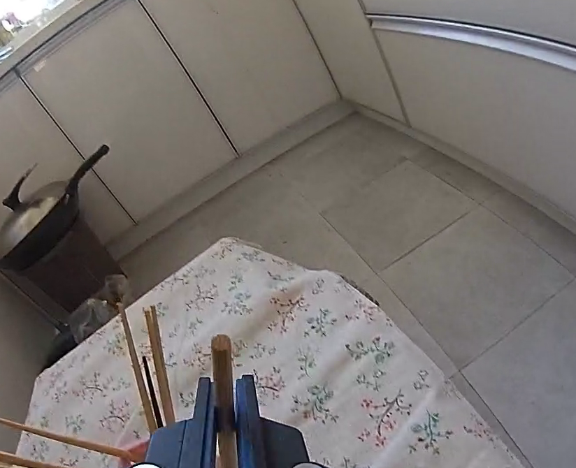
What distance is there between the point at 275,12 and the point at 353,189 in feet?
1.96

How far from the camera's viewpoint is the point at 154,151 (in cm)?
127.3

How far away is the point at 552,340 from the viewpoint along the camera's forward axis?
609 mm

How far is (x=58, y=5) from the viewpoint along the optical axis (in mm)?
1377

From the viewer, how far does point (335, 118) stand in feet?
4.79

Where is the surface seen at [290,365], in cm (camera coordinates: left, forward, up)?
(-0.5, 47.5, -14.9)

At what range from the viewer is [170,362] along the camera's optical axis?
1.774ft

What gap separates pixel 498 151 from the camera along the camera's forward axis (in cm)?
79.5

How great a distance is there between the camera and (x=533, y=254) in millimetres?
750

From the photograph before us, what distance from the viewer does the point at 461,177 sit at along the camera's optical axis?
1.01 metres

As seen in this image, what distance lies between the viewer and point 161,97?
1.21 meters

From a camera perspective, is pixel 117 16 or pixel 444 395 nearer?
pixel 444 395

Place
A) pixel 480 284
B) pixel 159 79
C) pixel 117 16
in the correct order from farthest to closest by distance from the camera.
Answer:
1. pixel 159 79
2. pixel 117 16
3. pixel 480 284

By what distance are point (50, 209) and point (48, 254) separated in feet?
0.41

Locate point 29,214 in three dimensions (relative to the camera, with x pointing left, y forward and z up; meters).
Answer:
(0.661, 0.969, 0.068)

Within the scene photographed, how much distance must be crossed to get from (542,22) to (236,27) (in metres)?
0.92

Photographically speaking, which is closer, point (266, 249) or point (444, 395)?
point (444, 395)

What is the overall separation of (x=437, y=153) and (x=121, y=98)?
90.5 centimetres

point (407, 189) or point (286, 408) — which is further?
point (407, 189)

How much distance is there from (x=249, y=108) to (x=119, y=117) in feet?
1.33

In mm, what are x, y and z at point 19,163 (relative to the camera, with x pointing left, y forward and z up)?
(791, 1105, 238)

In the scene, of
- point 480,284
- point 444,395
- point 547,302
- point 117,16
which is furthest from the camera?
point 117,16

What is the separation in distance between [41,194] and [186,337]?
0.73 metres
